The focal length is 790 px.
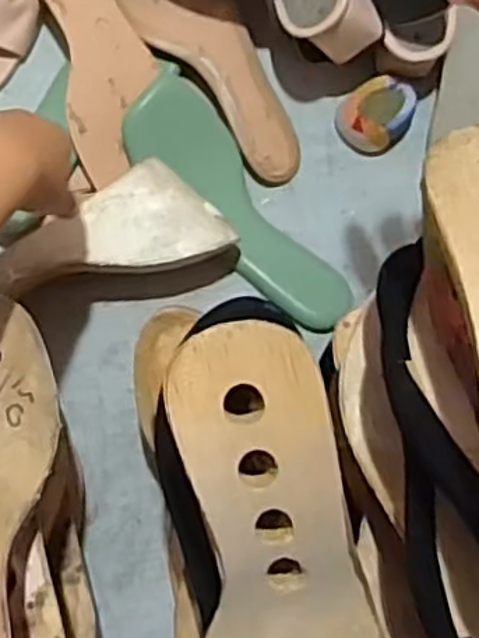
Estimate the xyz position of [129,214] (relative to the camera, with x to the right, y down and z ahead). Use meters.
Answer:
(-0.080, -0.076, 0.559)

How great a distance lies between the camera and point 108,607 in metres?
0.59

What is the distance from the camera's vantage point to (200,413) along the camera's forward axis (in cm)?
30.3

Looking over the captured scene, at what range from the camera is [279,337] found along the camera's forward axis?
0.984 ft

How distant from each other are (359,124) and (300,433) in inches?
14.78

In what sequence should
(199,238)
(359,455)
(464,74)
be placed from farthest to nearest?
1. (464,74)
2. (199,238)
3. (359,455)

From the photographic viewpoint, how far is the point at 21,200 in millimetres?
357

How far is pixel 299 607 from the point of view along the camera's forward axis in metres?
0.36

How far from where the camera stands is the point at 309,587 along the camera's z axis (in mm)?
358

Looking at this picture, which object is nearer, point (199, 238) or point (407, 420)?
point (407, 420)

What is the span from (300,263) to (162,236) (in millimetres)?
126

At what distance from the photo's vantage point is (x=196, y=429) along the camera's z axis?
30.4 cm

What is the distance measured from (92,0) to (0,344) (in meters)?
0.33

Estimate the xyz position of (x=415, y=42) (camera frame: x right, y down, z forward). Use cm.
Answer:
(13.5, -21.4, 60.5)

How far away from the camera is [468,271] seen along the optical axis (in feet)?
1.08

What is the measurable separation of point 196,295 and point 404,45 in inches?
9.84

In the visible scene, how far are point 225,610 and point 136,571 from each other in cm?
25.6

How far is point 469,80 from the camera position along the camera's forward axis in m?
0.63

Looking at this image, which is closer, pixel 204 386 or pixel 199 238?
pixel 204 386

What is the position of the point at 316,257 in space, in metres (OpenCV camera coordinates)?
(0.059, -0.051, 0.634)

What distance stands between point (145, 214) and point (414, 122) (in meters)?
0.24

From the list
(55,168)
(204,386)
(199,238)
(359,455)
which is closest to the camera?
(204,386)
